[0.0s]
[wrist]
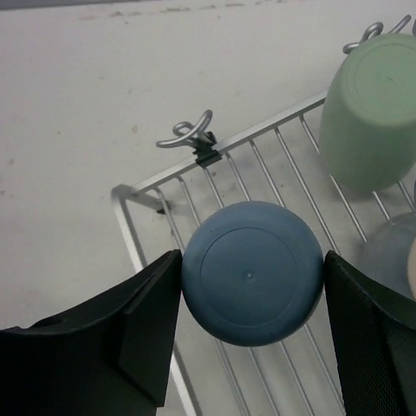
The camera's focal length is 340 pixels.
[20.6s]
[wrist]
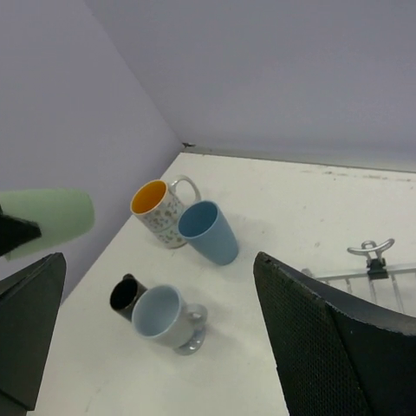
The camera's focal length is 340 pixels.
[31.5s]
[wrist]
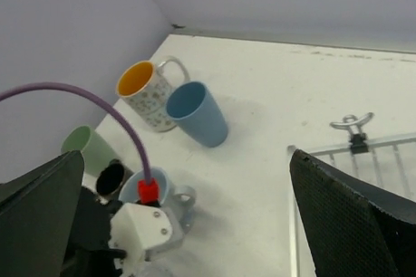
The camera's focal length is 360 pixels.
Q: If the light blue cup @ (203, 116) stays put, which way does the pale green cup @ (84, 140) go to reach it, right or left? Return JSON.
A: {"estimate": "right"}
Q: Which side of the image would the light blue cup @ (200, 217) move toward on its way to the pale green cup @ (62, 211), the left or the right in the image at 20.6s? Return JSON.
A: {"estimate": "left"}
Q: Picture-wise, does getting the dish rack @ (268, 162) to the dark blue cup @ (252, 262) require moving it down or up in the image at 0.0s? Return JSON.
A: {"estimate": "down"}
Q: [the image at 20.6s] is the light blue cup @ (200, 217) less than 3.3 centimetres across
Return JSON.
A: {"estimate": false}
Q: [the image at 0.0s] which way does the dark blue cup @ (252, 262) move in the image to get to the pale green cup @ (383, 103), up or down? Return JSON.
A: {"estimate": "up"}
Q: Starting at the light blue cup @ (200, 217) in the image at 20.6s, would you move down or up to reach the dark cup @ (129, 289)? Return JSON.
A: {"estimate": "down"}
